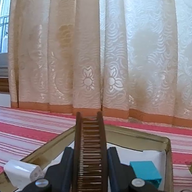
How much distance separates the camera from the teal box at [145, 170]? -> approx. 17.4 centimeters
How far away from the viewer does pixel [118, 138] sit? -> approx. 34.9 centimeters
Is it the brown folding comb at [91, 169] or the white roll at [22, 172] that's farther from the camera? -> the white roll
